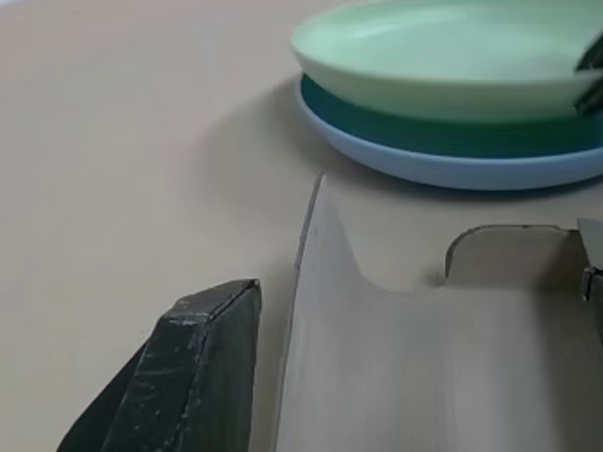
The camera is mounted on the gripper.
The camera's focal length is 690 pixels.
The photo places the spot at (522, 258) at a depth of 21.6cm.
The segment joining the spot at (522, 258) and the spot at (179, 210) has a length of 15.1cm.
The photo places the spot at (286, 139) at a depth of 34.8cm.
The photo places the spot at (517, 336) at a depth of 20.7cm.
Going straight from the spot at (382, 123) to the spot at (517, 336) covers 11.4cm.
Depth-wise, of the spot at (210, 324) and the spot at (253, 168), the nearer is the spot at (210, 324).
